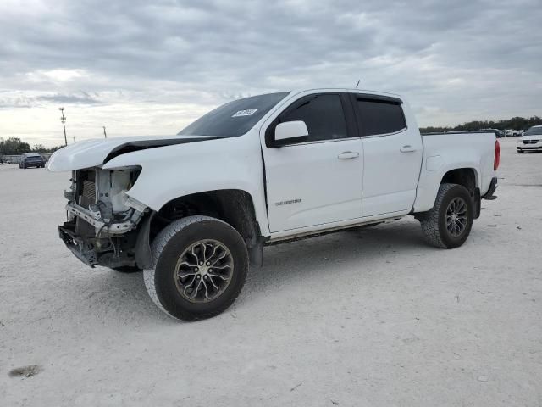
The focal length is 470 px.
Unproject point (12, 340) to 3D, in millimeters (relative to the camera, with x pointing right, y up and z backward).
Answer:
(-2009, -1062, -3650)

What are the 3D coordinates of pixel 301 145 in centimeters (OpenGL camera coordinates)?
(29, 55, -448)

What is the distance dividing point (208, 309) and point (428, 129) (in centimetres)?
394

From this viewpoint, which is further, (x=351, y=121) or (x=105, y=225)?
(x=351, y=121)

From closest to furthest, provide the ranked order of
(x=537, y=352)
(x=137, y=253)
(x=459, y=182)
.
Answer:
(x=537, y=352) < (x=137, y=253) < (x=459, y=182)

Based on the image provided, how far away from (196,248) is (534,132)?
2876 centimetres

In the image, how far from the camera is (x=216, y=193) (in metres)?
4.20

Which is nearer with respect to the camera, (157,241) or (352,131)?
(157,241)

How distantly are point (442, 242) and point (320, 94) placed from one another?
2.47m

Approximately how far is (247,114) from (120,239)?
173 cm

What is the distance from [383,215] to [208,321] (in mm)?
2365

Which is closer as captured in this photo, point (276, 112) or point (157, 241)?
point (157, 241)

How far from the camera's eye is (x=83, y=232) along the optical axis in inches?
164

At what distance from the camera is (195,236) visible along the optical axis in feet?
12.4

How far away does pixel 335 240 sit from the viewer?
6723 mm

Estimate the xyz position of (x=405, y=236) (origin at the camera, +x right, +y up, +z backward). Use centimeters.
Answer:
(194, -47, -680)

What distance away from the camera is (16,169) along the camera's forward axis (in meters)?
43.5

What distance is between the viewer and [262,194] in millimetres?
4230

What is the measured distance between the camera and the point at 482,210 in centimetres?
881

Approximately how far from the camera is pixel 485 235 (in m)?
6.68

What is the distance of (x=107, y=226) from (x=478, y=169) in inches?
187

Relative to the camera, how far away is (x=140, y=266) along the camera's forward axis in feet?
12.1

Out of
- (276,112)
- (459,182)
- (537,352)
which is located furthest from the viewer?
(459,182)
